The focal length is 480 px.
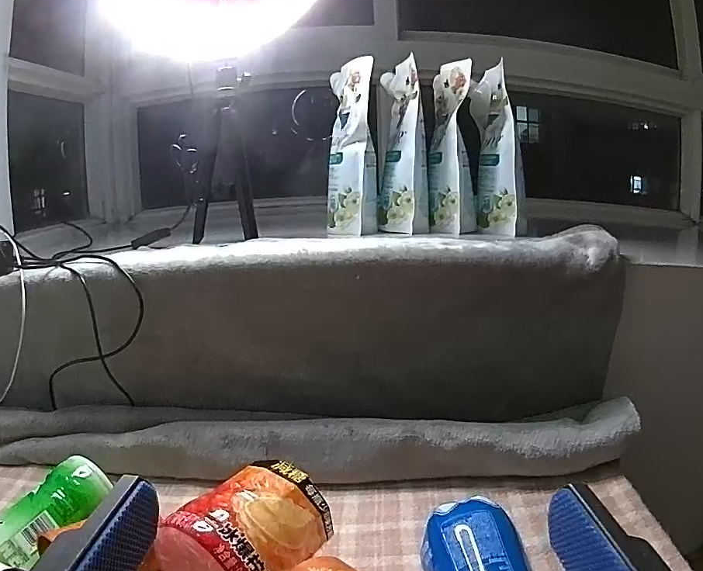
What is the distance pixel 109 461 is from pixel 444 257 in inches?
14.49

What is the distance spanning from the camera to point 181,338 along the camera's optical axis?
42.6cm

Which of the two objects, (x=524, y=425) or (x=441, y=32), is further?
(x=441, y=32)

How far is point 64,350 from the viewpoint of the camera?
0.430 m

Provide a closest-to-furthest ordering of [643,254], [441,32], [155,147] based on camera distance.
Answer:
[643,254]
[441,32]
[155,147]

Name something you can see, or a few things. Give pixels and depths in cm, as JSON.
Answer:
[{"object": "red cup", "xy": [242, 548], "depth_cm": 22.6}]

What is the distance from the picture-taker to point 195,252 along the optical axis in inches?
17.24

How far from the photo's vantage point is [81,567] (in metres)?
0.068

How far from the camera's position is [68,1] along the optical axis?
899 millimetres

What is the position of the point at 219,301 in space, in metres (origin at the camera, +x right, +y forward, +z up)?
(-0.118, 0.420, -0.013)

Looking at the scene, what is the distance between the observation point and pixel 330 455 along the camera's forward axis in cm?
39.0

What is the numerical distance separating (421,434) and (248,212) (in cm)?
28.9

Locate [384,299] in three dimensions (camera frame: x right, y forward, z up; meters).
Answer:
(0.029, 0.417, -0.012)

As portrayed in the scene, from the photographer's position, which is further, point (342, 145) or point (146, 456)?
point (342, 145)

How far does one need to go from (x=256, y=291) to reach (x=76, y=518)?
0.803 ft

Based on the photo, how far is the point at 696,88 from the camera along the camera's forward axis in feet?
3.426

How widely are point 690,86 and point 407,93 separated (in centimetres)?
109.9

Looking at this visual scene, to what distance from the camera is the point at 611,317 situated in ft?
1.364
